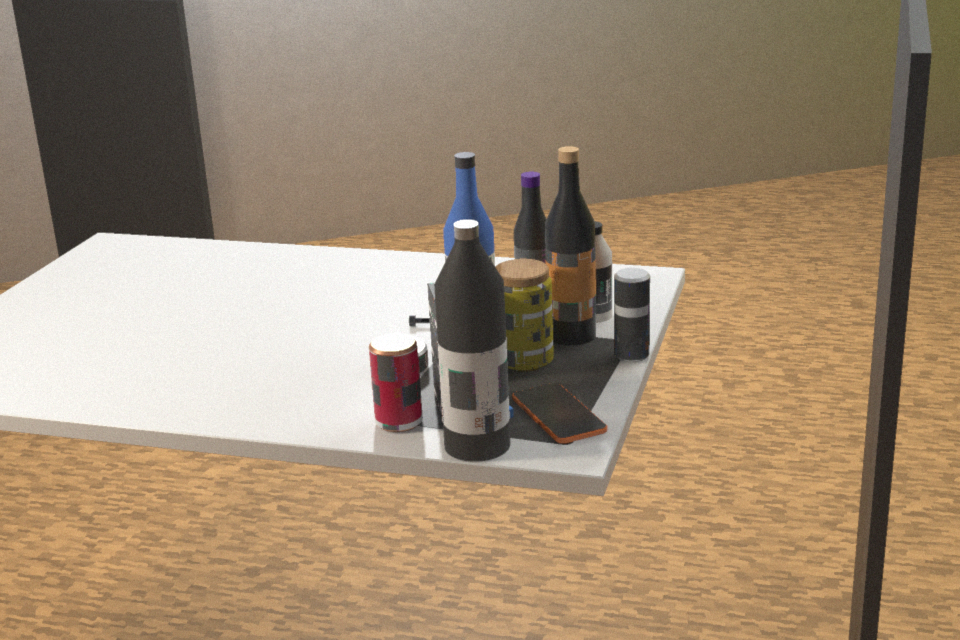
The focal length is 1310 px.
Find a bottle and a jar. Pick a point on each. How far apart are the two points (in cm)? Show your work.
Bottle: pixel (571, 257), depth ≈ 196.2 cm
Jar: pixel (527, 314), depth ≈ 190.1 cm
Difference across the image ≈ 10.9 cm
Depth difference = 196.2 − 190.1 = 6.1 cm
Total distance = √(difference across the image² + depth difference²) = √(10.9² + 6.1²) = 12.5 cm
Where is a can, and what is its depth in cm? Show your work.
Position in the image: (395, 382)
Edges: (392, 333), (399, 431)
Size in the image = √((399 − 392)² + (431 − 333)²) = 98 px
Actual size ≈ 13.3 cm
Depth = focal length × actual size ÷ size in the image = 1310 × 13.3 ÷ 98 = 177.8 cm
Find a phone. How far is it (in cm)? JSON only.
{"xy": [559, 413], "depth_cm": 180.0}
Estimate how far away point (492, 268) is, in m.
1.633
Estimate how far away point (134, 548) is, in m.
2.941
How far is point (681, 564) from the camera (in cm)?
279.0
